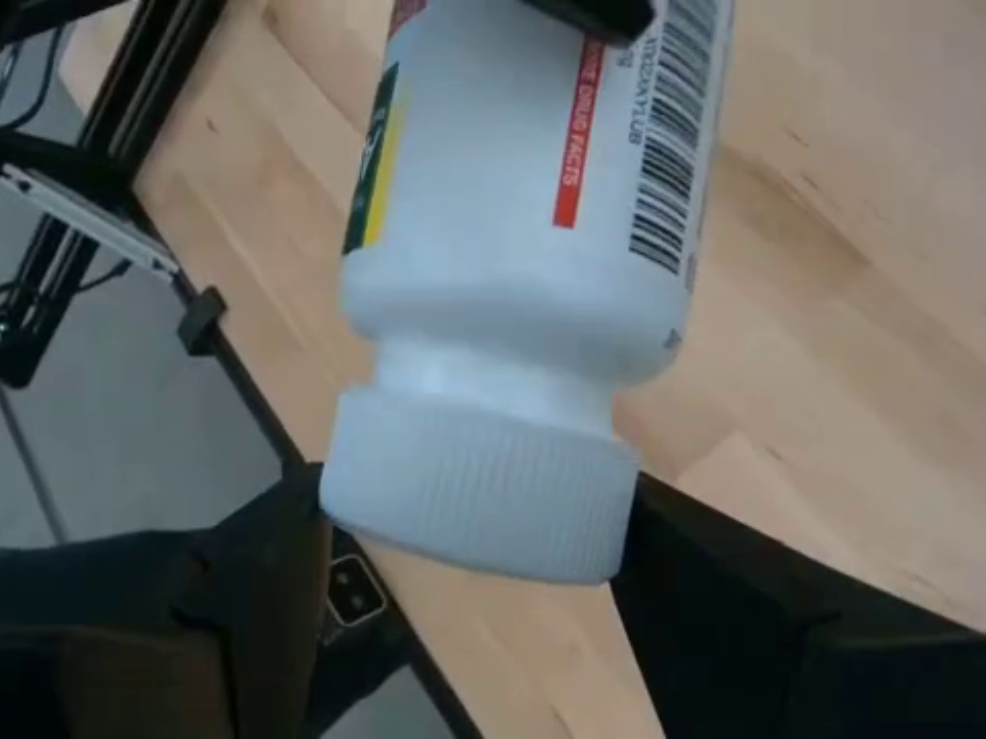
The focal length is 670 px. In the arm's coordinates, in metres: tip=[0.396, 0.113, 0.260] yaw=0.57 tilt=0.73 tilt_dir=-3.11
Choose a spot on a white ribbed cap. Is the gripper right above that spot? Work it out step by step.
White ribbed cap: at (489, 491)
Spot straight below the gripper: (473, 486)
Gap right in the picture ≈ 0.016 m
Gap up in the picture ≈ 0.005 m
Picture right, in the arm's axes = (cos(yaw), sin(yaw)) = (cos(0.57), sin(0.57)) = (0.842, 0.540)
Picture up, in the arm's axes = (-sin(yaw), cos(yaw)) = (-0.540, 0.842)
Move = gap right × picture right + gap up × picture up = 0.016 × (0.842, 0.540) + 0.005 × (-0.540, 0.842) = (0.011, 0.013) m
Target = tip + move = (0.396, 0.113) + (0.011, 0.013) = (0.407, 0.126) m
Length of the move = √(0.011² + 0.013²) = 0.017 m
Lined up (within 0.02 m)? 0.017 < 0.02, so yes
